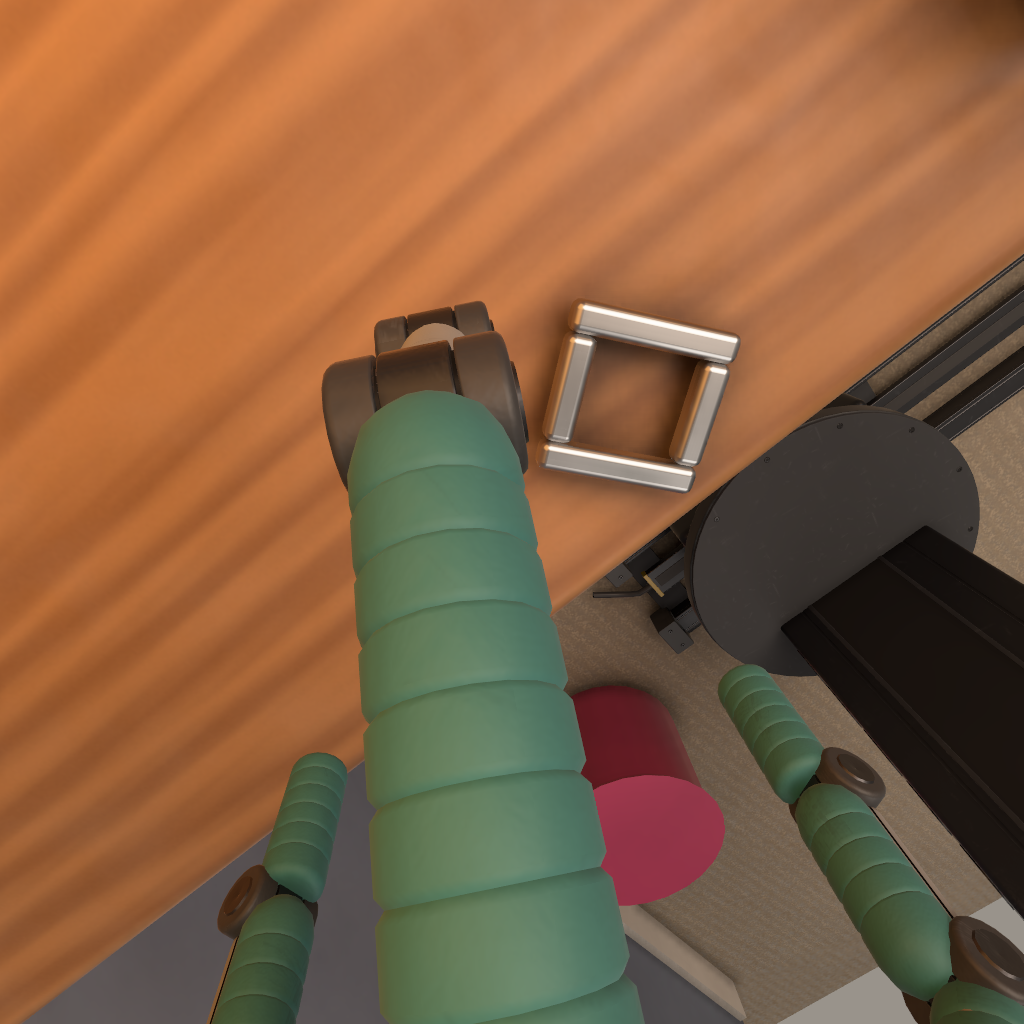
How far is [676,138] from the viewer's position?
191 mm

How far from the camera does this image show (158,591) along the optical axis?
234mm

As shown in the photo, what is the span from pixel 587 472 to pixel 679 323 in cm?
5.4

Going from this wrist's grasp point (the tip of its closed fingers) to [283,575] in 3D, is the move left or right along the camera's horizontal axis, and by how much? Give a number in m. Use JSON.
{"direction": "left", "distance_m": 0.082}

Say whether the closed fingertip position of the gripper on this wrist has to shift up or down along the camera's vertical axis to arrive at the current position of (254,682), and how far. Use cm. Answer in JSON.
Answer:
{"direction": "down", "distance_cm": 3.7}

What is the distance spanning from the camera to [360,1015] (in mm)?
818

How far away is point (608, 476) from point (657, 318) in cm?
5.2

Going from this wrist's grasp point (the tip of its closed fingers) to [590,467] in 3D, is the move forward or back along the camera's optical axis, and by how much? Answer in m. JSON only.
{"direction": "forward", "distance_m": 0.040}

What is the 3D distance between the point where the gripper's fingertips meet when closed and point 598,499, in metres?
0.078

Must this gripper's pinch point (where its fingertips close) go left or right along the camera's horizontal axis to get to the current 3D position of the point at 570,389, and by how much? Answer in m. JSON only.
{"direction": "right", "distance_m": 0.019}

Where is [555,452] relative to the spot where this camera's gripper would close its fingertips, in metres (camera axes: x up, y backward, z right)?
(0.049, -0.037, 0.015)

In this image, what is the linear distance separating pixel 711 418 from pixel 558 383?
0.052 m

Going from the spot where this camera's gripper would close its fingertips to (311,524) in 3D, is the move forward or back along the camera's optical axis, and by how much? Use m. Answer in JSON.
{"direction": "forward", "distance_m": 0.055}

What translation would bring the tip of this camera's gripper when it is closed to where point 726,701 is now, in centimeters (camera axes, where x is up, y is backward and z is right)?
(-2.3, -0.7, 6.0)

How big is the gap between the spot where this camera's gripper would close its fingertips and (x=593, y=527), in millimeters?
77

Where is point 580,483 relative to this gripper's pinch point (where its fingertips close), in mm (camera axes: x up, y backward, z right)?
(40, -58, 25)

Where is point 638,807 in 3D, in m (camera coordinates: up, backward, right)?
(-0.504, -1.107, 0.216)

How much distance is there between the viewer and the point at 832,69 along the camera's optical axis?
18.8cm

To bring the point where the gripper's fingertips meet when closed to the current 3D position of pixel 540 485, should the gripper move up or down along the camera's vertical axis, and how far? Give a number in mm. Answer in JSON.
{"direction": "up", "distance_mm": 39}

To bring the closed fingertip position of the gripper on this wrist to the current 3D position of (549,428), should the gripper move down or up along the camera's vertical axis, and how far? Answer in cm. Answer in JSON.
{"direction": "up", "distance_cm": 5.7}
